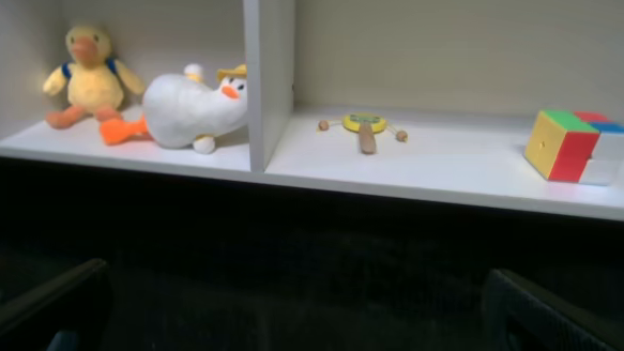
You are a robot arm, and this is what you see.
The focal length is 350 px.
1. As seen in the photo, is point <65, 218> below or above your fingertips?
above
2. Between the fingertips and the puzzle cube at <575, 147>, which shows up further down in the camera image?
the fingertips
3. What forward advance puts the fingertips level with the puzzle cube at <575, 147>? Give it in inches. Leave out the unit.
8
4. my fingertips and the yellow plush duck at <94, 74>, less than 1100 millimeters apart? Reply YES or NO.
YES
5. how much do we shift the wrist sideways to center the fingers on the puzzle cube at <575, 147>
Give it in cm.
right by 25
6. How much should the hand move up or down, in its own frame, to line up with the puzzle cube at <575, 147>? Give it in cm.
down by 6
